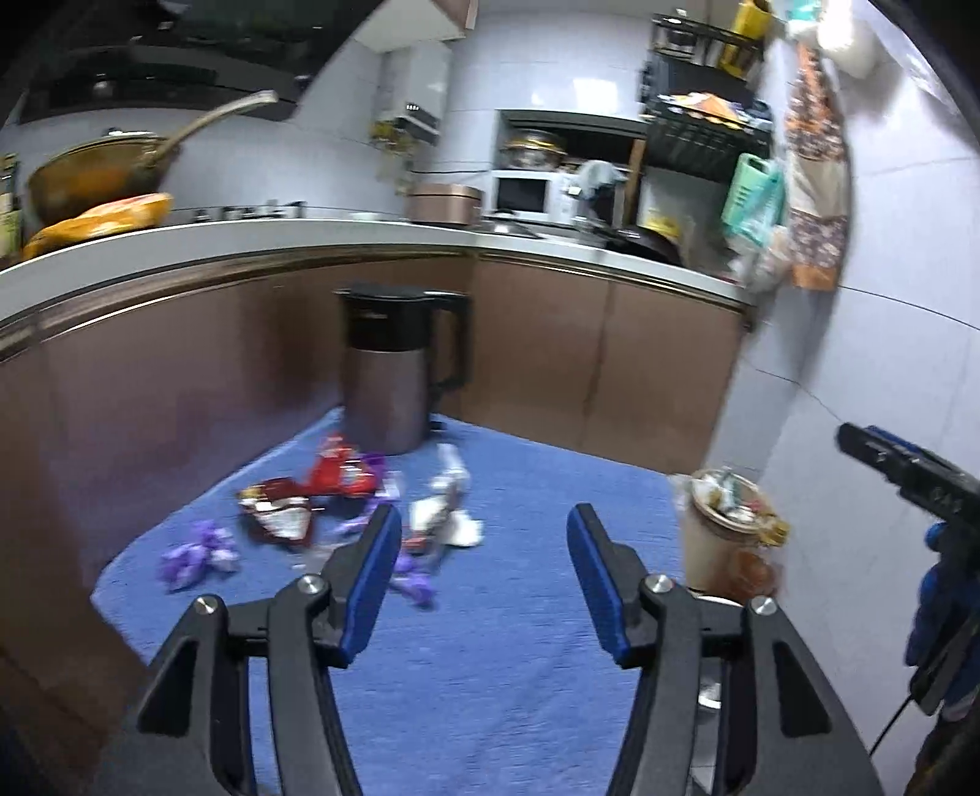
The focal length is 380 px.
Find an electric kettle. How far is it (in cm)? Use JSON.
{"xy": [389, 385], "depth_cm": 52.3}
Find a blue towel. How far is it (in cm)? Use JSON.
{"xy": [495, 692], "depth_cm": 24.6}
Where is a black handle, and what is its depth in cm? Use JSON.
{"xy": [454, 302], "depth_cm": 52.6}
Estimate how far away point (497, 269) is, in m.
1.16
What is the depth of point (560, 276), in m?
1.10
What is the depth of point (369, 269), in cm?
67.1
